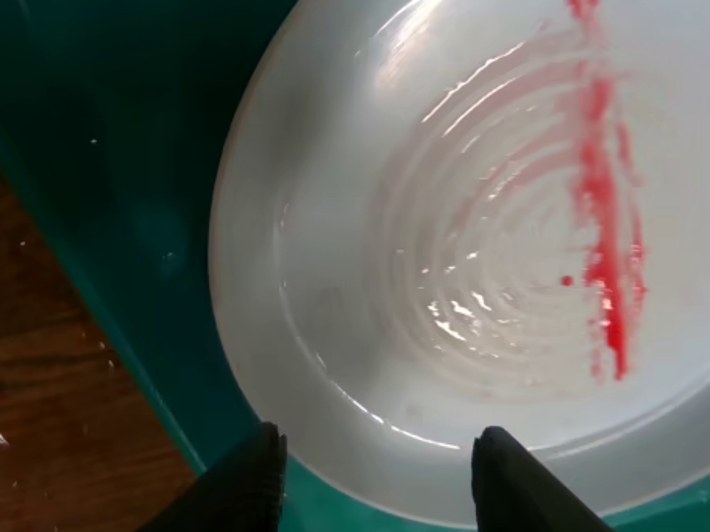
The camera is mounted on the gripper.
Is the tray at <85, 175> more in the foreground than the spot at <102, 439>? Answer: Yes
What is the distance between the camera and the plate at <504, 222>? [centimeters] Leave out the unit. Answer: 13.8
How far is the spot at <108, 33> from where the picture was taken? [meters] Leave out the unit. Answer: 0.114
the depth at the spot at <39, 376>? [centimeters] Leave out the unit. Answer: 15.6
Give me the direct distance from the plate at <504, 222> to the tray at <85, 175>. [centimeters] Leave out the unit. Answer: 10.8
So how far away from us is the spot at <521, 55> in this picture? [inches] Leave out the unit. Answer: 4.7
